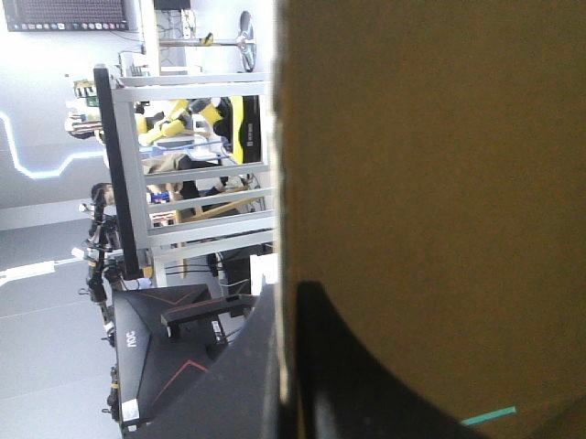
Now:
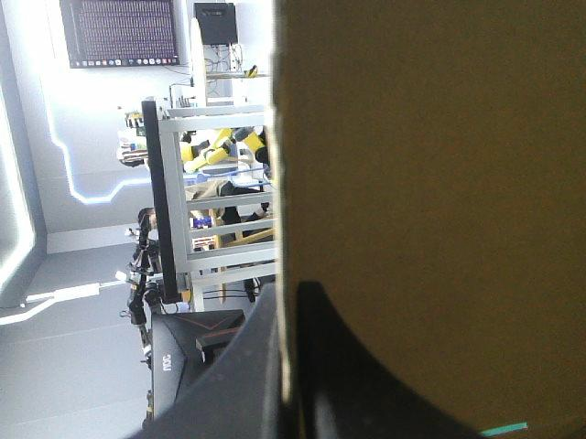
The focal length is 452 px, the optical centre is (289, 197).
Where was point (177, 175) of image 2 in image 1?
[133, 147]
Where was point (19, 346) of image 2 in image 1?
out of view
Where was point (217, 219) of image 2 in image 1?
[175, 193]
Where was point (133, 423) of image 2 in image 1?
[96, 401]
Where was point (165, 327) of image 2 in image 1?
[127, 304]
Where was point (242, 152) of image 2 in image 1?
[198, 124]
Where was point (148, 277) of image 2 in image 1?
[107, 254]
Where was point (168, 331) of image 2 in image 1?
[131, 308]
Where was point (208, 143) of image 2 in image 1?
[163, 114]
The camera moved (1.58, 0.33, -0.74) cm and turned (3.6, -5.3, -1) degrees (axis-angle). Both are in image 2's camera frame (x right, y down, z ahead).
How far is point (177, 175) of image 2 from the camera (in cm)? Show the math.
In image 1: (133, 147)
Lens distortion: small
With the camera's turn undone = (133, 147) rotated by (-3.6, 5.3, 1) degrees = (180, 174)
Parallax in x = 180 - 177 = 3 px, too small to triangulate
Estimated depth: about 150.1 cm
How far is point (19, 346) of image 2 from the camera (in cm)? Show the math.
In image 1: out of view, so can't triangulate
Estimated depth: about 336.0 cm
